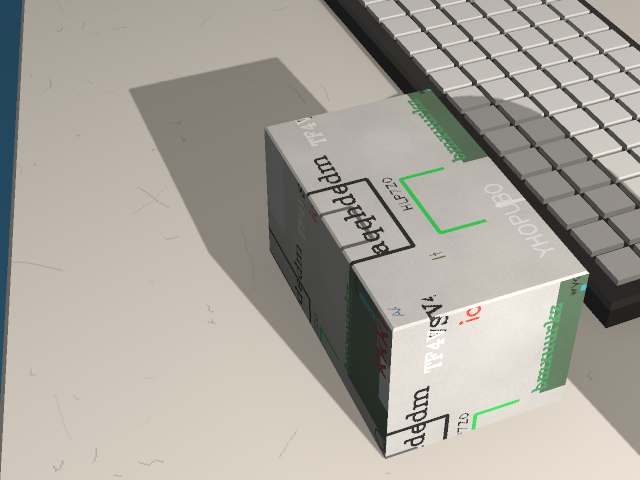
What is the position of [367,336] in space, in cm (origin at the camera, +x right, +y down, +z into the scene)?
(1.7, 3.4, 38.4)

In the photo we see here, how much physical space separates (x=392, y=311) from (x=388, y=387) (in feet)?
0.097

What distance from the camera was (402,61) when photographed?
57.9 cm

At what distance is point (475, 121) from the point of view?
0.532 meters

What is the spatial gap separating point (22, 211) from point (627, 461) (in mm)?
287

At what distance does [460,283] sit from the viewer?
37.3 cm

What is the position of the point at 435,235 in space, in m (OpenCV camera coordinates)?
(0.041, -0.002, 0.392)

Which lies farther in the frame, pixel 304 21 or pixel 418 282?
pixel 304 21

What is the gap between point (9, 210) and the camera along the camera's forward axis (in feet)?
6.198

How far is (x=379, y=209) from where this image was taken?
1.321 ft

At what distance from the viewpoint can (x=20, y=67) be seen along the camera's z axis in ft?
1.978

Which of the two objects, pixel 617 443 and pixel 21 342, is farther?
pixel 21 342

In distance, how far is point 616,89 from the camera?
553 millimetres

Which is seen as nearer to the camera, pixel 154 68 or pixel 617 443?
pixel 617 443

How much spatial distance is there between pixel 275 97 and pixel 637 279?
21.9 cm

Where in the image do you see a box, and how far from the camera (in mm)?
[420, 269], 378 mm

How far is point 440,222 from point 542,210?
105 mm

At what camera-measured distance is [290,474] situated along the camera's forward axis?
397 mm
